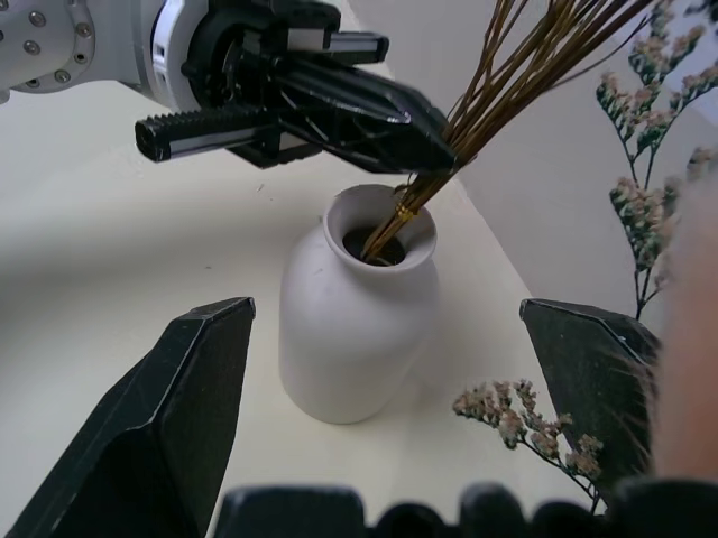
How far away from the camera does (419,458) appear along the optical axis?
0.279m

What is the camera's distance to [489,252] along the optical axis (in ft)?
1.312

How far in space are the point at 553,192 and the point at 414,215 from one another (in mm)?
261

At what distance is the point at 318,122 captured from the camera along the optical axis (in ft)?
0.494

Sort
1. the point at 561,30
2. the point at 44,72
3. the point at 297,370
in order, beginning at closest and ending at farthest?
the point at 561,30
the point at 44,72
the point at 297,370

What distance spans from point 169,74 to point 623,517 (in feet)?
0.602

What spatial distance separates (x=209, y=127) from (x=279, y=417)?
0.196 meters

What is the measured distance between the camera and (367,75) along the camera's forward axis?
0.148 meters

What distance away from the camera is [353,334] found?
19.2cm

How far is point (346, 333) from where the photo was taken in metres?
0.192

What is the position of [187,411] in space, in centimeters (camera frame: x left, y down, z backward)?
(2.5, 2.2, -6.6)

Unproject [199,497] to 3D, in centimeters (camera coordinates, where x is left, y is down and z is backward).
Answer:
(2.4, 3.6, -7.0)

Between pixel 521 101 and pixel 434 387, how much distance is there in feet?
0.726

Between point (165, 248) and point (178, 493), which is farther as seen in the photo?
point (165, 248)

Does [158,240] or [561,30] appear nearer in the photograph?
[561,30]

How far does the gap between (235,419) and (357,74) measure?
11.6 centimetres

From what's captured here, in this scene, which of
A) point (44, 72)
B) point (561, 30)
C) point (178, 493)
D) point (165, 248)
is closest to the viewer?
point (178, 493)

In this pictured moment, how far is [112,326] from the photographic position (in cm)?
29.2

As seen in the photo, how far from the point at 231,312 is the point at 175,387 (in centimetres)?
2.7

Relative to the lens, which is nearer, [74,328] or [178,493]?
[178,493]

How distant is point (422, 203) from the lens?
165mm

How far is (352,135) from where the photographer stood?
14.5 cm

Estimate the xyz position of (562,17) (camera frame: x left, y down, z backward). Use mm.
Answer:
(-59, -71, -123)
